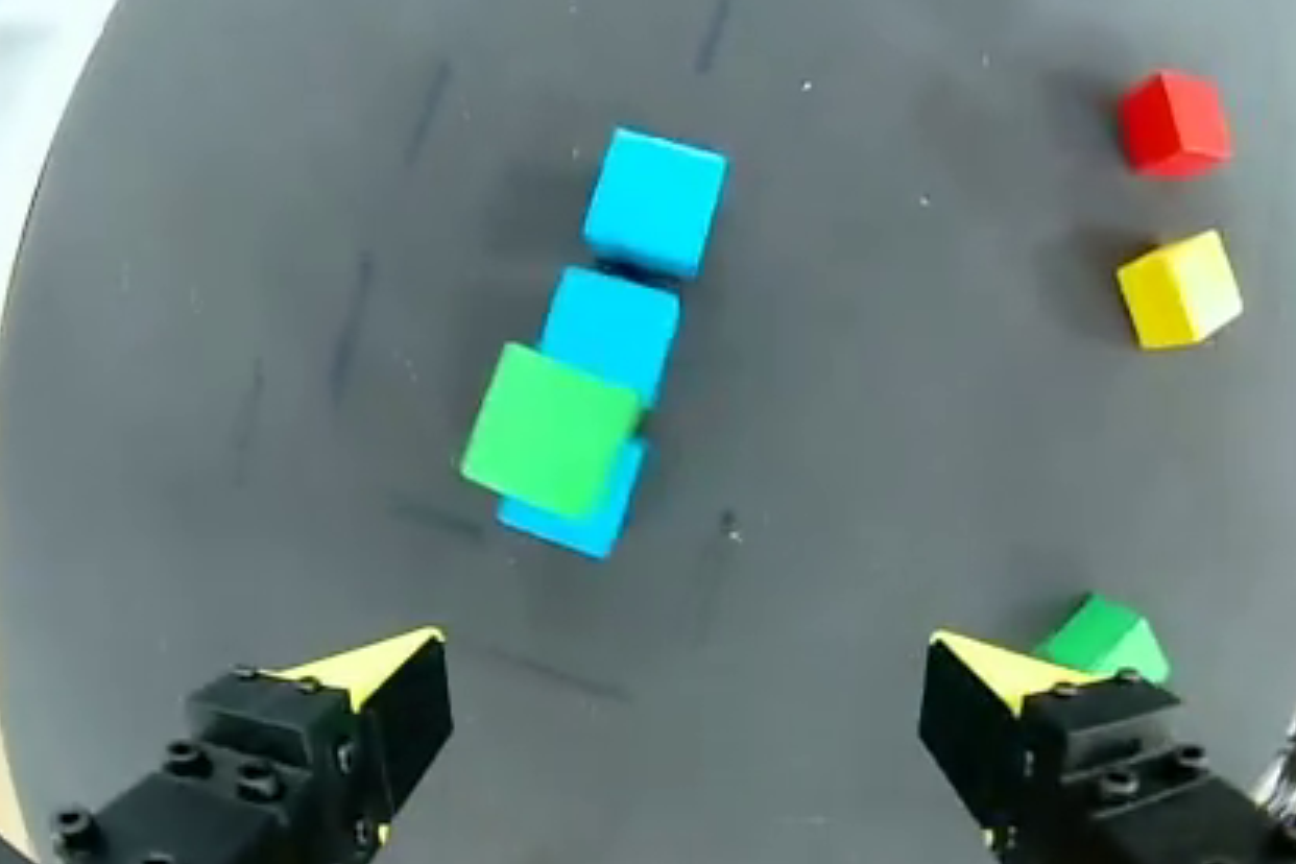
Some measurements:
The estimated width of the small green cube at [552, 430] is 30 mm.
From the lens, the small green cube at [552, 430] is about 134 mm away.
